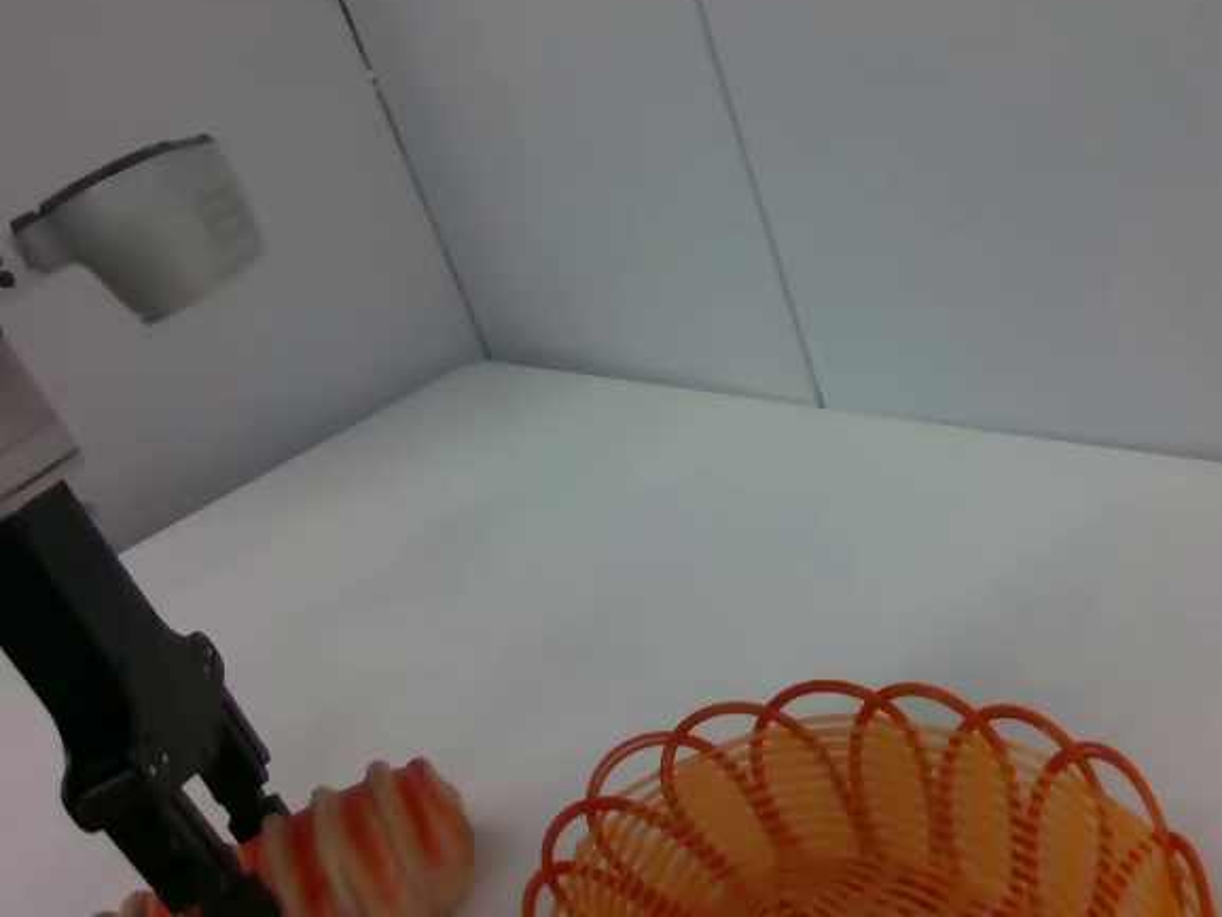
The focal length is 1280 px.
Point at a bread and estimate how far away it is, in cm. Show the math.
Position in the image: (371, 843)
Edges: (259, 837), (473, 837)
Span in pixels = 473 - 259 = 214 px
Physical span ~ 6.9 cm
Depth = focal length * physical span / span in pixels = 1280 * 6.9 / 214 = 41.3 cm
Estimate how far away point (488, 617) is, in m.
0.610
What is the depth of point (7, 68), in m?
0.813
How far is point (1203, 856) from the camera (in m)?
0.344
